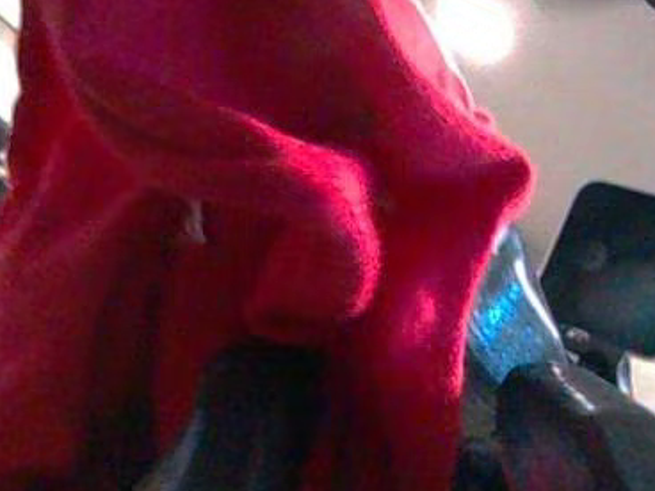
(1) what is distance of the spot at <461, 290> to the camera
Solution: 0.081 metres
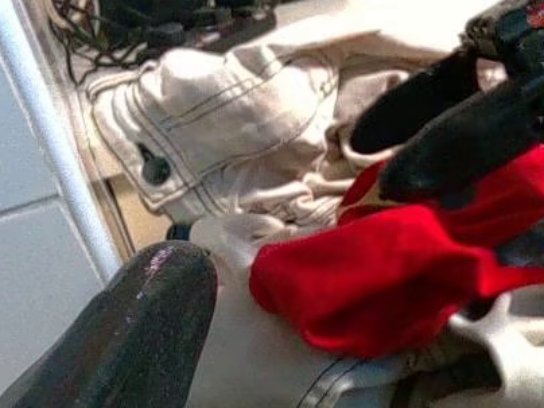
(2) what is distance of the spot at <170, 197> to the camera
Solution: 0.343 metres
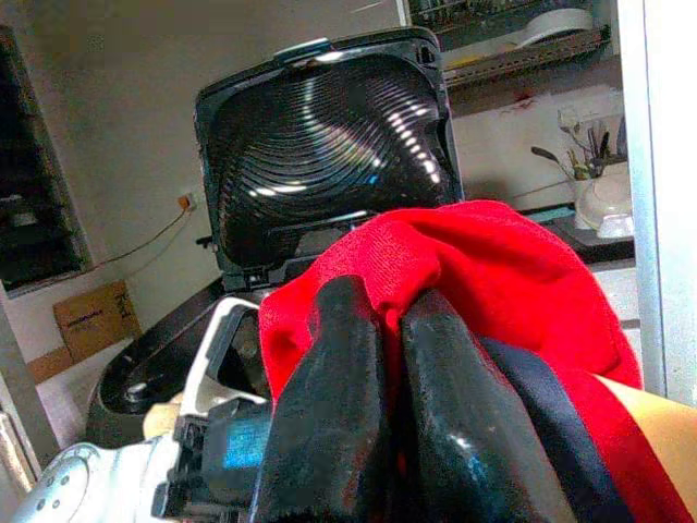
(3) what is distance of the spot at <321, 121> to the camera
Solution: 0.737 metres
